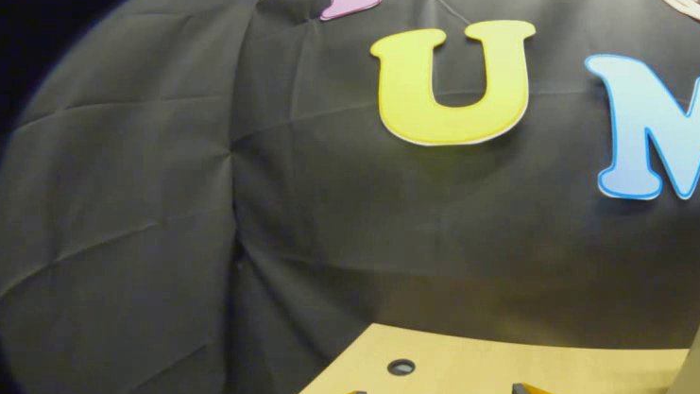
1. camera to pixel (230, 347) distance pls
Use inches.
About 31.9 in.
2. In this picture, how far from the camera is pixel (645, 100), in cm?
Estimated at 33.9 cm.
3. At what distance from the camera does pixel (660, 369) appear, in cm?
Around 24.8 cm.
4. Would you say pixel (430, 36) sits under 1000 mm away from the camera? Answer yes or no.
yes
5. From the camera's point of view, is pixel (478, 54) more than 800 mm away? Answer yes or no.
no
